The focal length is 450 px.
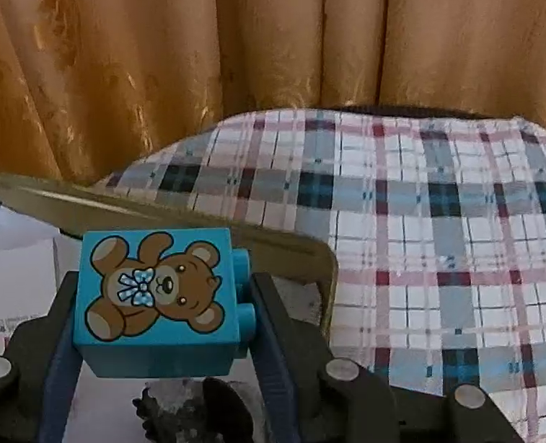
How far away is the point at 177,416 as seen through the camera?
0.148 metres

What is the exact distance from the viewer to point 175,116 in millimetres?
403

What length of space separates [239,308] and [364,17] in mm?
274

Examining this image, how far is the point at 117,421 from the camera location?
0.545 ft

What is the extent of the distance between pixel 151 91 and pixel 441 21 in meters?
0.276

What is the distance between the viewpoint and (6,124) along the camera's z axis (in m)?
0.465

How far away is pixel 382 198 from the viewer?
0.856 ft

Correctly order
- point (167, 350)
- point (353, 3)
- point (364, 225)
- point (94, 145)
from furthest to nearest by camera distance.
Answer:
point (94, 145)
point (353, 3)
point (364, 225)
point (167, 350)

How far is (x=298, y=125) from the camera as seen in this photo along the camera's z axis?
0.955 ft

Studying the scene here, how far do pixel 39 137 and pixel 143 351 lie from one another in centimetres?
52.0

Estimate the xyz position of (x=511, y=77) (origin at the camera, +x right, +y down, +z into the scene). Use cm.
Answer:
(20.5, -10.8, 31.7)

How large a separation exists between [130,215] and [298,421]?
147mm

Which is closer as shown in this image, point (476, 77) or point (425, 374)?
point (425, 374)

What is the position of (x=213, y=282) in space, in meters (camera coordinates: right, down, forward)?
(-0.014, 0.014, 0.104)

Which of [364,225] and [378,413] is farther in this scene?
[364,225]

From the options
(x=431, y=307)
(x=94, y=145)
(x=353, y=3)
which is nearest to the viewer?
(x=431, y=307)

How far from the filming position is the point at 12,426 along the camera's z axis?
6.3 cm

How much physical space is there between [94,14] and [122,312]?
34.3 centimetres

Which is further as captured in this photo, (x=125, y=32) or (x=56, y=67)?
(x=125, y=32)

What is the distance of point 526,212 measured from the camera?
0.250 m

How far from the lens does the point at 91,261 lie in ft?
0.331

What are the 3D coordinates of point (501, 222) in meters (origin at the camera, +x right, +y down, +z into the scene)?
(0.143, 0.004, 0.249)

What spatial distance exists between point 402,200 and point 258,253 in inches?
4.21
